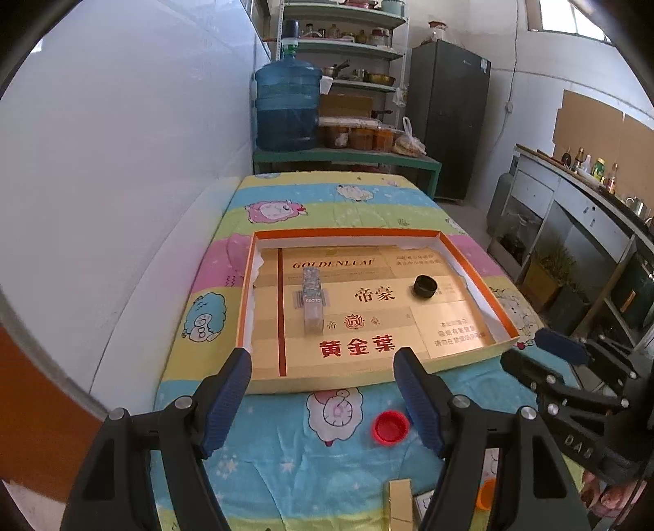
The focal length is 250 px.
Q: More than 2 meters between the camera and point column 527, row 212? True or false?
A: false
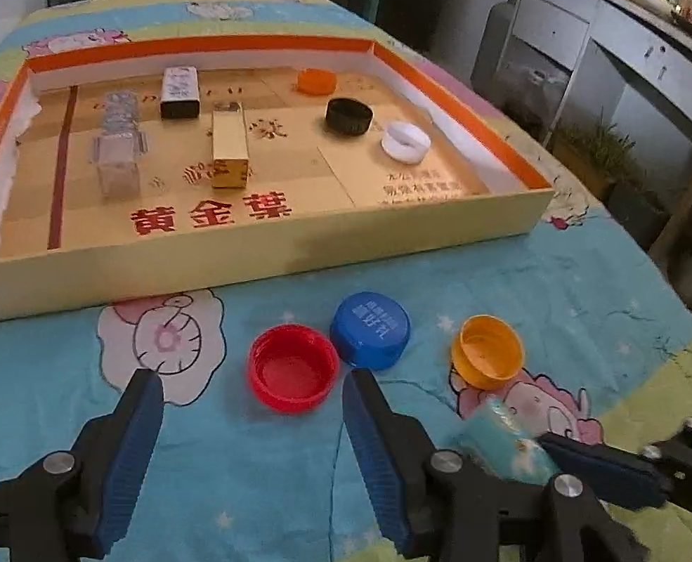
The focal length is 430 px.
Q: More than 0.4 meters between the camera and point column 358, row 303? True or false?
A: false
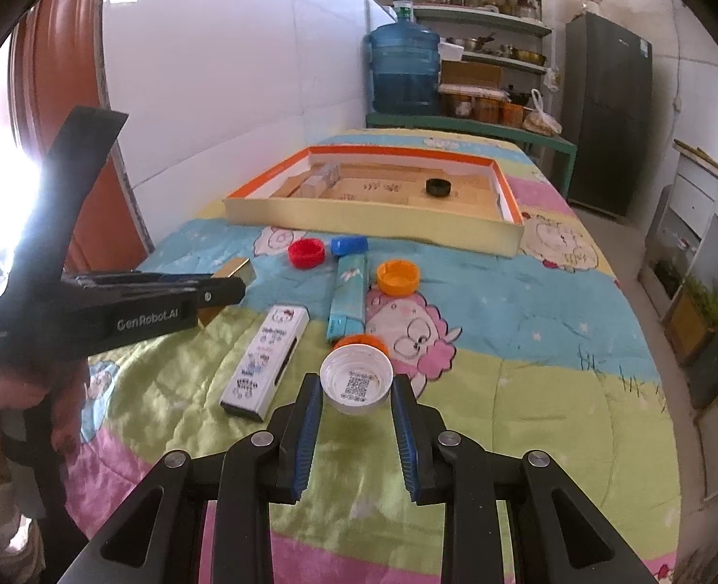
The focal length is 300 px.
Q: More than 0.9 meters between the camera and point column 259, row 80? True or false?
A: false
